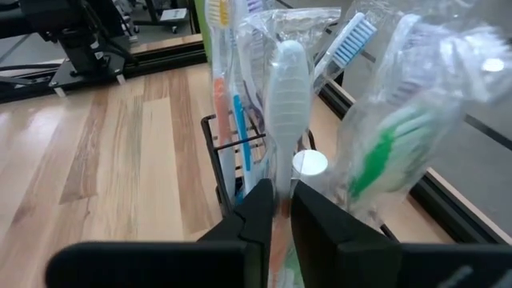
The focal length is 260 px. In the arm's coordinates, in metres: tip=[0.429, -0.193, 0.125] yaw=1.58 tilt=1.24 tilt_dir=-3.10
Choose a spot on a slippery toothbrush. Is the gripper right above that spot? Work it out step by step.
Slippery toothbrush: pixel (289, 92)
Spot straight below the gripper: (281, 188)
Error right in the image ≈ 0.004 m
Error up in the image ≈ 0.009 m
Image right, in the arm's axes = (cos(yaw), sin(yaw)) = (cos(1.58), sin(1.58)) = (-0.009, 1.000)
Image up, in the arm's axes = (-sin(yaw), cos(yaw)) = (-1.000, -0.009)
Move = error right · image right + error up · image up = 0.004 · (-0.009, 1.000) + 0.009 · (-1.000, -0.009) = (-0.009, 0.004) m
Target = tip + move = (0.429, -0.193) + (-0.009, 0.004) = (0.420, -0.189) m
Distance to move = √((-0.009)² + 0.004²) = 0.010 m
Lined up (within 0.02 m)? 0.010 < 0.02, so yes
